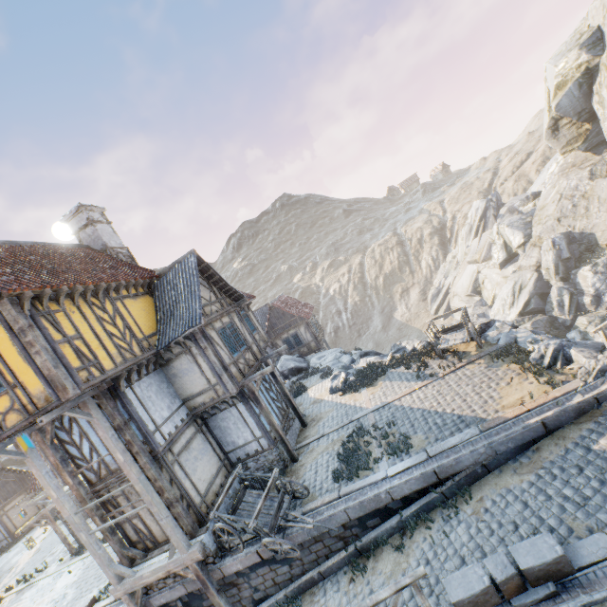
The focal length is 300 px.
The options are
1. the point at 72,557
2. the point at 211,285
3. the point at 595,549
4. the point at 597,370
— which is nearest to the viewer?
the point at 595,549

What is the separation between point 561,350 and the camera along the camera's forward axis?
32.3 ft

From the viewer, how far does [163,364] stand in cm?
1230

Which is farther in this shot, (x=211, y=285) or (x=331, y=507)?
(x=211, y=285)

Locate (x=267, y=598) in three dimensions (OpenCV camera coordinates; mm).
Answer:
(-1166, 9689, 9953)

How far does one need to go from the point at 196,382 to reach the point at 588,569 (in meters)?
11.6

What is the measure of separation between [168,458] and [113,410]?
97.6 inches

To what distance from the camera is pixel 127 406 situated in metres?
9.95

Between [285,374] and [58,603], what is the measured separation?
1598 cm

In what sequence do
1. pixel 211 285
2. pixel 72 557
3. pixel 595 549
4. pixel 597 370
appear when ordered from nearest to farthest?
pixel 595 549 → pixel 597 370 → pixel 211 285 → pixel 72 557

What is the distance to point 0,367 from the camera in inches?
316

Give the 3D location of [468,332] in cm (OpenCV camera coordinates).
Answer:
(669, 118, 1234)

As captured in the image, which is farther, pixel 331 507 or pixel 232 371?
pixel 232 371

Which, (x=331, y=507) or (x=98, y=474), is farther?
(x=98, y=474)

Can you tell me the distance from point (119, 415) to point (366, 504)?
8.12m

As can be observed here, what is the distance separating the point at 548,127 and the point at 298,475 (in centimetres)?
3690

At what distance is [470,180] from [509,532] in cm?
7153

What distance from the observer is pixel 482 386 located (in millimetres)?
10742

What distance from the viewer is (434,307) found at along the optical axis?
4338 centimetres

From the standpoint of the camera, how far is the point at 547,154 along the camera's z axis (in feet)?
148

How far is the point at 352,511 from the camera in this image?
8.97 metres

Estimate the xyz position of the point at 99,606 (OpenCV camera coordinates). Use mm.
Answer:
(-7329, 10866, 10883)

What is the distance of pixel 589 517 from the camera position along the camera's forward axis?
20.5ft
